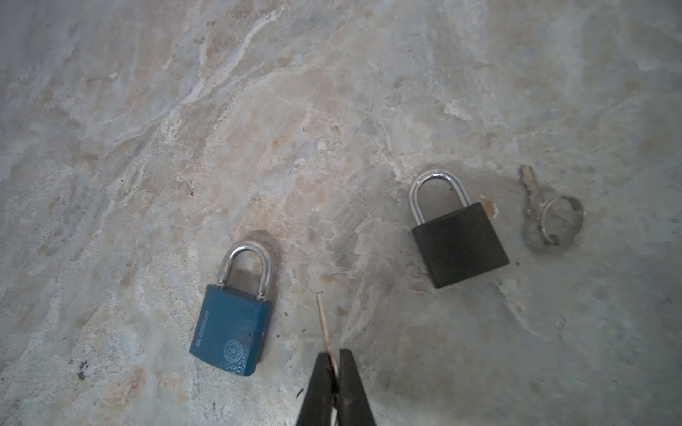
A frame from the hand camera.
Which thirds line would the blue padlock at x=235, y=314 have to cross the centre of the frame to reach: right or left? Right.
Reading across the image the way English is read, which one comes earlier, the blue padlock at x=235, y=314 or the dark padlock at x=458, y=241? The blue padlock.
